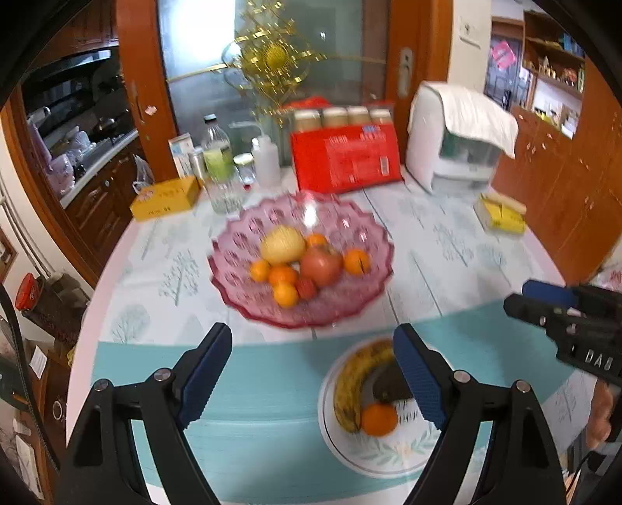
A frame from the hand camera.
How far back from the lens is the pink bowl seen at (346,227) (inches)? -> 16.5 inches
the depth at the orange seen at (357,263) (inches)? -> 13.2 inches
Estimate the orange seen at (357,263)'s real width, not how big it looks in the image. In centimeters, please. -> 4.0 centimeters
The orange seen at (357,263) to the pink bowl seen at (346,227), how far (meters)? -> 0.106 meters
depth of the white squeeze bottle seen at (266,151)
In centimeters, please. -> 51.7 centimeters
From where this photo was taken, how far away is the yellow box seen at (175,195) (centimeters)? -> 50.0 centimeters
